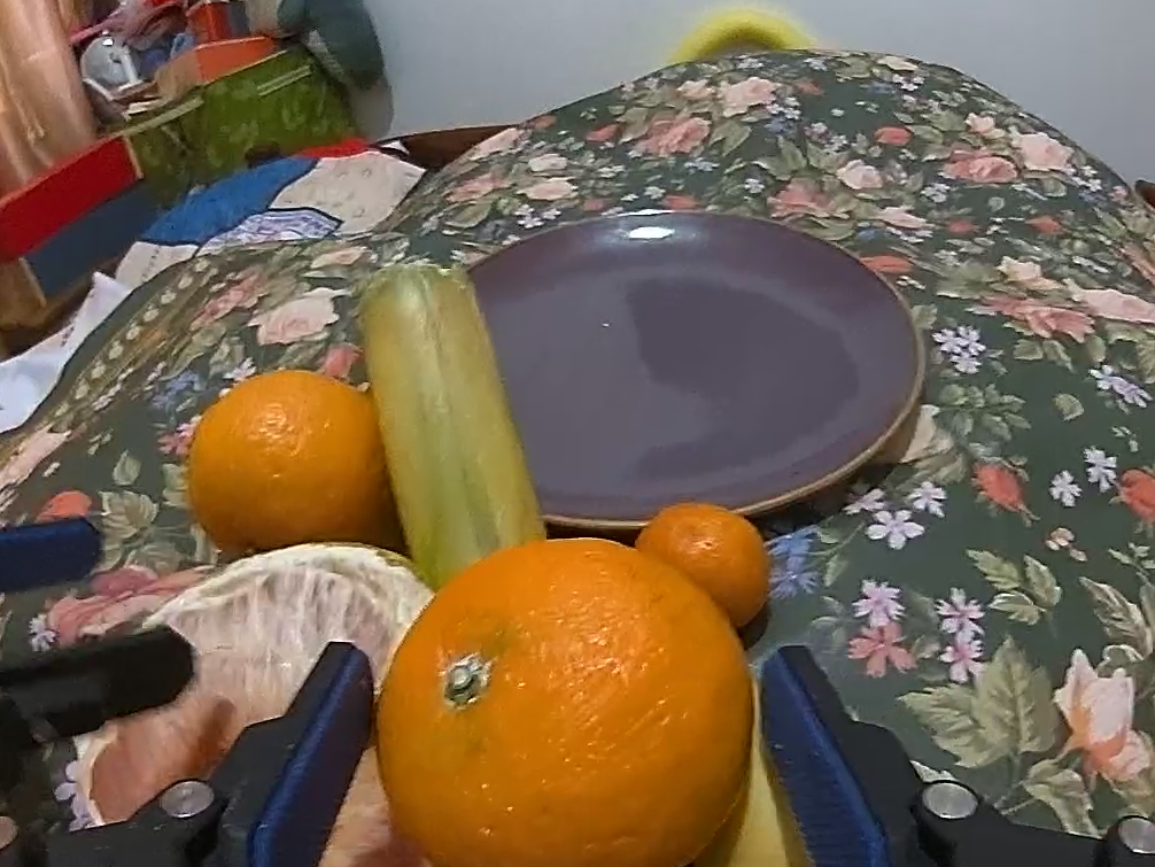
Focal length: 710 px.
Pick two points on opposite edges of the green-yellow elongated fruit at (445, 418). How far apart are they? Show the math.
True span: about 3.3 cm
Opposite edges: (381, 436), (507, 401)
Span in pixels = sqrt((507 - 381)^2 + (436 - 401)^2) = 131 px
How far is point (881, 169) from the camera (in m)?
0.460
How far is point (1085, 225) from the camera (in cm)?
37.1
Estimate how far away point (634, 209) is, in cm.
46.9
